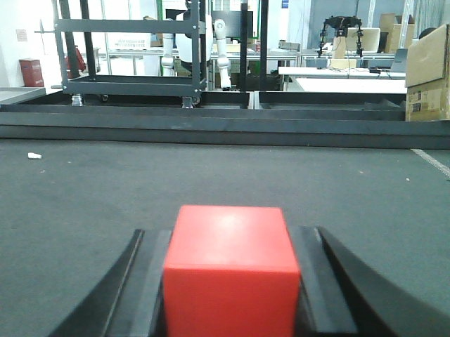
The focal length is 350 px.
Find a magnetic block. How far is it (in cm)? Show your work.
Position in the image: (228, 280)
Edge pixels: (163, 271), (300, 271)
Span in the image = 300 − 163 = 137 px
Real span ≈ 3.3 cm
Distance = focal length × real span / span in the image = 350 × 3.3 / 137 = 8.4 cm
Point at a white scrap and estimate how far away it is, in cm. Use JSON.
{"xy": [34, 156], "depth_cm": 87.3}
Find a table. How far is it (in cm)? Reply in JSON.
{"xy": [365, 189], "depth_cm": 71.9}
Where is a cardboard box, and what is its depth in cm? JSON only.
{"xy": [429, 71], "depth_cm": 95.8}
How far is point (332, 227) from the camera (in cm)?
58.3
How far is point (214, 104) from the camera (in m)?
1.82
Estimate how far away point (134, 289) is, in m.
0.08
